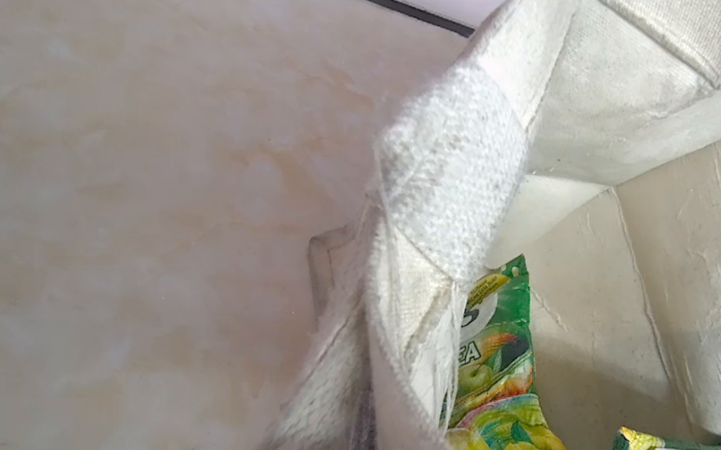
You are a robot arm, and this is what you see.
I'd like to know the distance between the spot at (56,122) and the spot at (221,67). (Unit: cm)
11.1 cm
How far away from the viewer does the spot at (275,121) sit, in cm?
44.4 cm
How far from the spot at (642,283) is the spot at (259,193), in cm?
26.3 cm
Is the spot at (188,251) nearer the camera than the spot at (642,283), or is it the reverse?
the spot at (642,283)
What's the z-distance of the spot at (259,193) from the camera, in cm?
41.2 cm
closer to camera: the spot at (95,214) or the spot at (221,67)?
the spot at (95,214)
how far between the spot at (188,251) and the spot at (275,121)
(Unit: cm)
11.7 cm
Work out how far the spot at (56,122) is from the camera's viewpoint. (Unit: cm)
40.1 cm
